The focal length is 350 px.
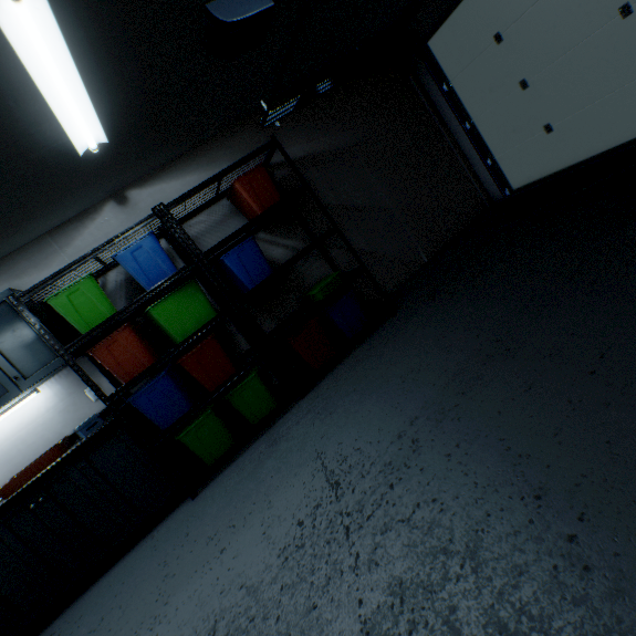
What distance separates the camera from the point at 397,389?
225cm

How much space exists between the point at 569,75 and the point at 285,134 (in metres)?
2.75

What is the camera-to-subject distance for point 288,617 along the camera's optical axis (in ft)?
4.49

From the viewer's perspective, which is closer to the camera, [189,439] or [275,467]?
[275,467]

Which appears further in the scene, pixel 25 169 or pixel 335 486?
pixel 25 169

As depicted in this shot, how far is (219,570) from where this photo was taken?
1866 mm

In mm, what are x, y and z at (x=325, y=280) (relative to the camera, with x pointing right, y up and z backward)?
(72, 375, -3453)

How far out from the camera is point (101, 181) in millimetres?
2877

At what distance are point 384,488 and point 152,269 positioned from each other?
90.3 inches

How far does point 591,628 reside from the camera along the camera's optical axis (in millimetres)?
836

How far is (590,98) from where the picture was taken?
3265 mm

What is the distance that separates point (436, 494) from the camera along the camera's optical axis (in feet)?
4.62

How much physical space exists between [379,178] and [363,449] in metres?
3.28

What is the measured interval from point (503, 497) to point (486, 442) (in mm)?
264

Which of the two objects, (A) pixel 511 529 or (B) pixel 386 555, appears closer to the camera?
(A) pixel 511 529

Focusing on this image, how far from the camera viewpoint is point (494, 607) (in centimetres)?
98

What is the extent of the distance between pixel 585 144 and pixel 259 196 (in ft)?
10.8

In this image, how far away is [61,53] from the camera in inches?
61.0

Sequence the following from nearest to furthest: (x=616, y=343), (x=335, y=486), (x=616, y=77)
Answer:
(x=616, y=343), (x=335, y=486), (x=616, y=77)

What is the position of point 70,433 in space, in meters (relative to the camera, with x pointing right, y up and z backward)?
(-2.13, -0.98, -3.05)

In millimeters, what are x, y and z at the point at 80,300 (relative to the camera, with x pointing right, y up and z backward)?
(-1794, 138, -2642)

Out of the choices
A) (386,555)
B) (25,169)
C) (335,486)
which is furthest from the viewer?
(25,169)

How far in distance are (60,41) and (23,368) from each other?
229cm
